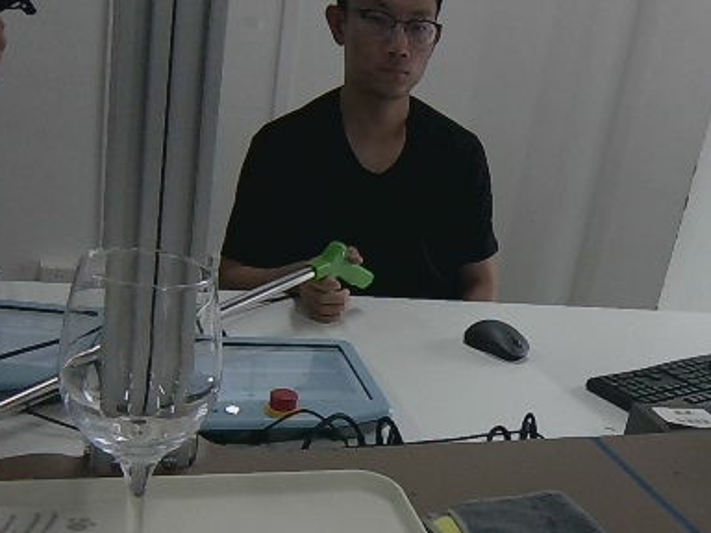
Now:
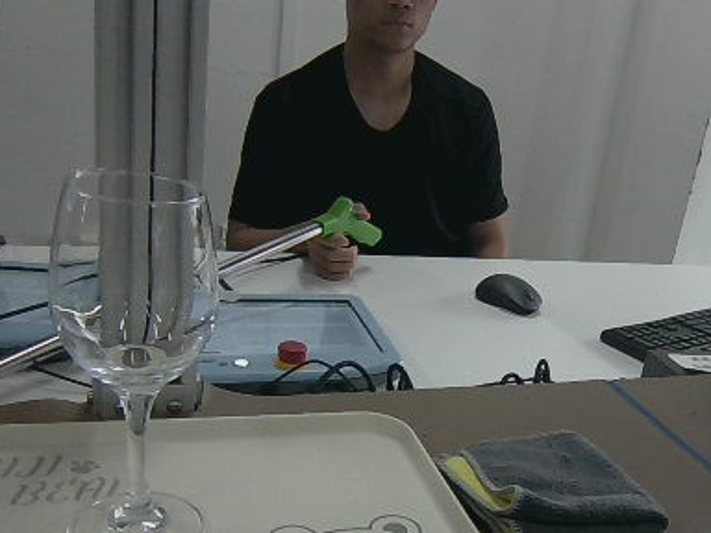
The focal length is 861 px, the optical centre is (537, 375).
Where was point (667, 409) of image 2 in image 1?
[650, 468]
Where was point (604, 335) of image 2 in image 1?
[590, 384]
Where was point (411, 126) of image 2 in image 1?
[405, 169]
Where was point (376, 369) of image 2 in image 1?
[365, 417]
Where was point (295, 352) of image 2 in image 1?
[286, 400]
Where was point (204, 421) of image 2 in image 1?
[198, 478]
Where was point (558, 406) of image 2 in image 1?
[544, 463]
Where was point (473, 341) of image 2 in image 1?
[461, 388]
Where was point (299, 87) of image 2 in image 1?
[295, 130]
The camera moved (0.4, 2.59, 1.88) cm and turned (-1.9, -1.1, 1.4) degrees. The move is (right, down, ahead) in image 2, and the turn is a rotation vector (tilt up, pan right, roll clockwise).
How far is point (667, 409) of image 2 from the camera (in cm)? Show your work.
Same point in image 1: (650, 468)
Lens distortion: small
Without the rotation = (650, 468) rotated by (1.9, 1.1, -1.4) degrees = (668, 436)
Shift in y = 436 - 409 = 27 px
Pixels from centre = 436 - 375 = 61 px
Depth = (focal length × move down - pixels from centre × move ahead) / shift = (861 × 2.59 - 61 × 1.88) / 27 = (2229.99 - 114.68) / 27 = 2115.31 / 27 = 78.3 cm
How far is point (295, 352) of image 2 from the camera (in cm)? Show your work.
Same point in image 1: (286, 400)
Lens distortion: small
Without the rotation = (286, 400) rotated by (1.9, 1.1, -1.4) degrees = (304, 377)
Shift in y = 377 - 352 = 25 px
Pixels from centre = 377 - 375 = 2 px
Depth = (focal length × move down - pixels from centre × move ahead) / shift = (861 × 2.59 - 2 × 1.88) / 25 = (2229.99 - 3.76) / 25 = 2226.23 / 25 = 89.0 cm
